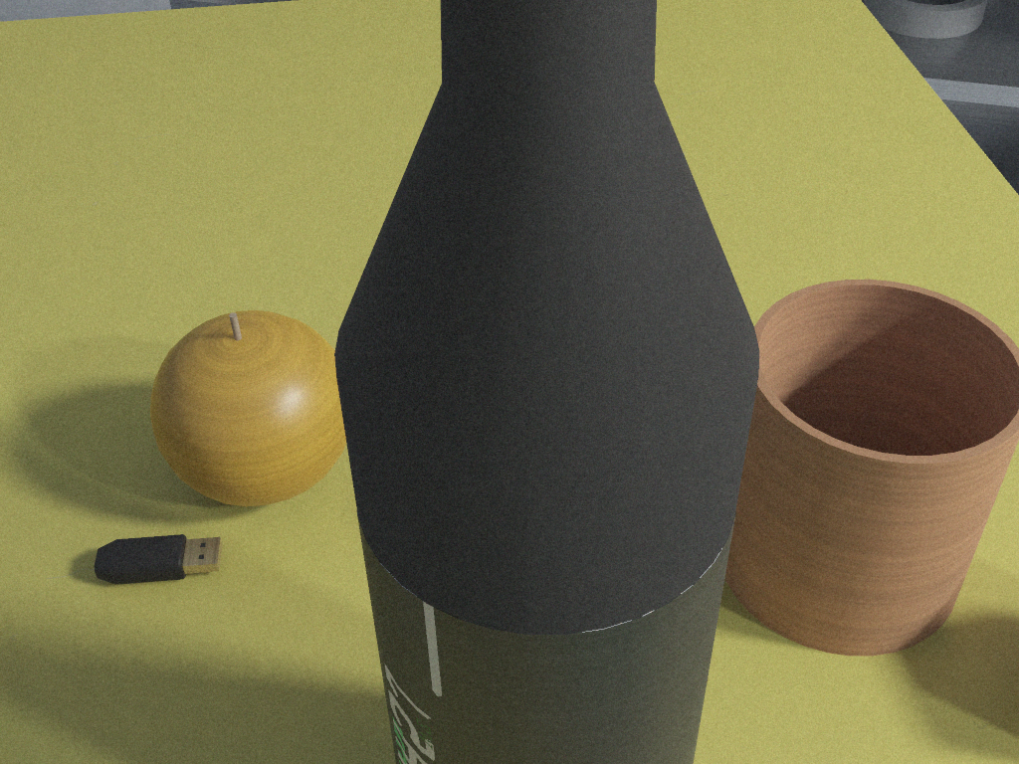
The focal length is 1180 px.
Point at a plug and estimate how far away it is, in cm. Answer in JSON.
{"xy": [156, 558], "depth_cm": 40.2}
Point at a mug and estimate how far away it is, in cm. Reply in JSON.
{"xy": [857, 511], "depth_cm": 33.7}
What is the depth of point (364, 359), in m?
0.196
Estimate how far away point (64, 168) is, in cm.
60.6
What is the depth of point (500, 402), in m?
0.181
